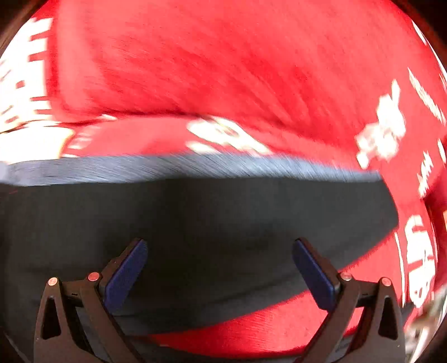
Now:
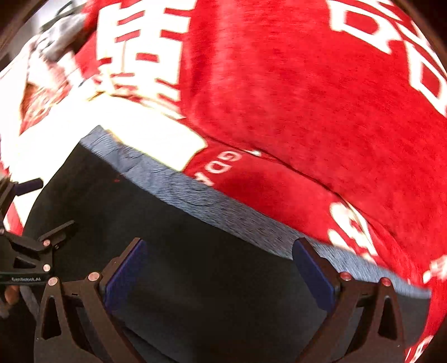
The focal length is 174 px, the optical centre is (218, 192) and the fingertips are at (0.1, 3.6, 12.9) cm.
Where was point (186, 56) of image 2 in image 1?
[48, 69]
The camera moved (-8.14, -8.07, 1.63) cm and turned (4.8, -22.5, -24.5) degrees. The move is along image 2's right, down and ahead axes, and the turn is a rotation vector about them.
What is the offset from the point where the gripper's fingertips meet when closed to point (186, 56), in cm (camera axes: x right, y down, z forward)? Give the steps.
In image 1: (48, 69)
Lens distortion: too large to triangulate
Estimated depth ≈ 19.5 cm
Right of the camera ≈ -4.8 cm
Down from the camera ≈ -20.1 cm
Offset = (right, down, depth) - fingertips = (-4.8, -20.1, 19.5) - (0.1, 3.6, 12.9) = (-4.9, -23.7, 6.6) cm
Between the fingers? no
